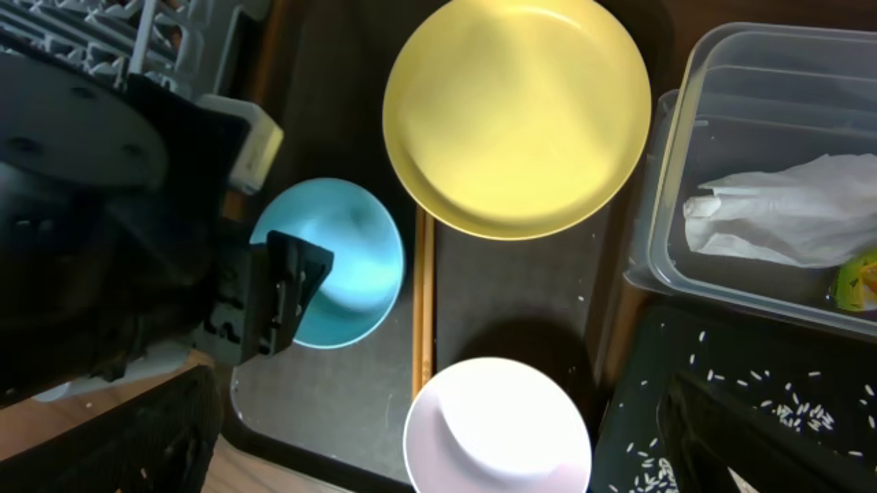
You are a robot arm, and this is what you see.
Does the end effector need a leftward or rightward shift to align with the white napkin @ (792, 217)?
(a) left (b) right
b
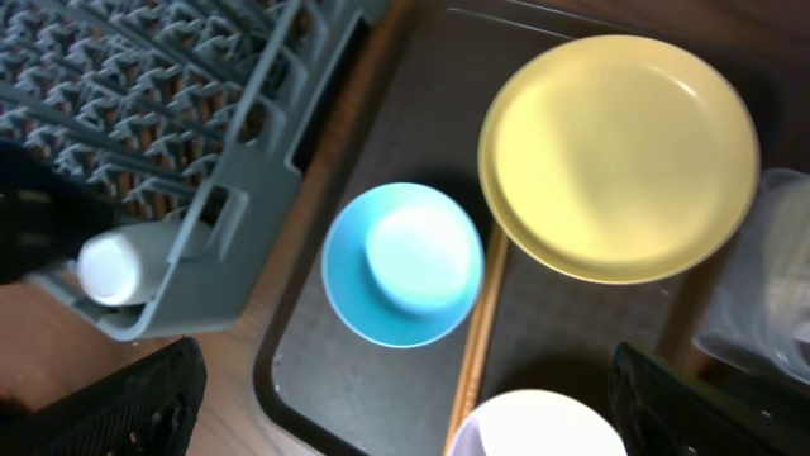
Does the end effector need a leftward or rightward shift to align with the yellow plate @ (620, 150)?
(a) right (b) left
a
